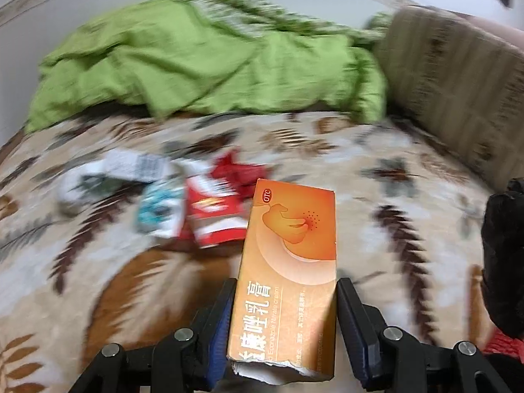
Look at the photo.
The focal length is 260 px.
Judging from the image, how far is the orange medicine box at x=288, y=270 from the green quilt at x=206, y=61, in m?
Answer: 0.594 m
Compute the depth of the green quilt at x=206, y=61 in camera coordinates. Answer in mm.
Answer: 508 mm
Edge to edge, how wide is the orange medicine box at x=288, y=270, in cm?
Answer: 4.4 cm
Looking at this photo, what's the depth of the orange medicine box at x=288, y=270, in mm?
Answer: 112 mm
